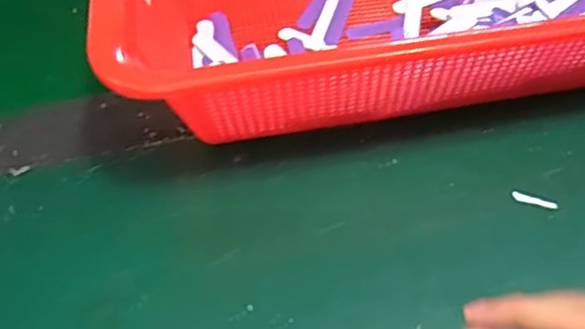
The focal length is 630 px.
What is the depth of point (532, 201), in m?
0.352
